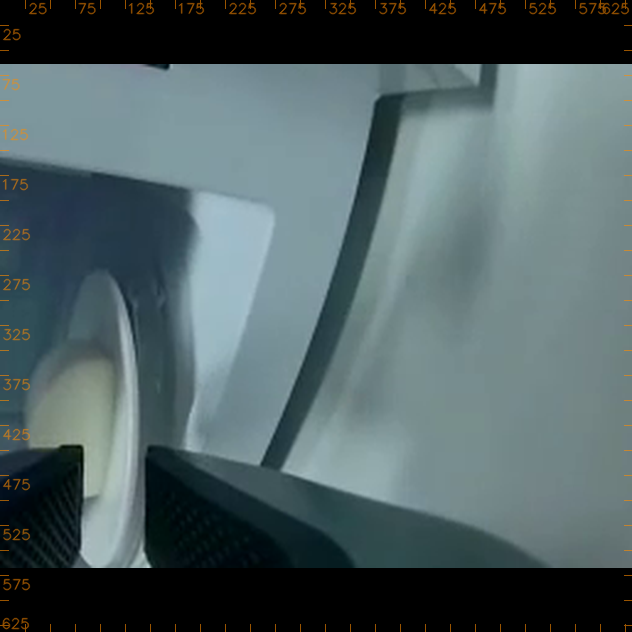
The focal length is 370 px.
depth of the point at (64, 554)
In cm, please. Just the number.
7.9
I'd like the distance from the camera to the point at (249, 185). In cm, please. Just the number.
9.7
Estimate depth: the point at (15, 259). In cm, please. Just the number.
25.8
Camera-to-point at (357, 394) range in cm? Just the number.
15.0
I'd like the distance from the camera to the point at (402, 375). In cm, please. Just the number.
13.8
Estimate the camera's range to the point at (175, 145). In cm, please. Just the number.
7.9
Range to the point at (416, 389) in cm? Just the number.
13.4
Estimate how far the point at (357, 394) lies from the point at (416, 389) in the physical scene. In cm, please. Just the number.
2.5
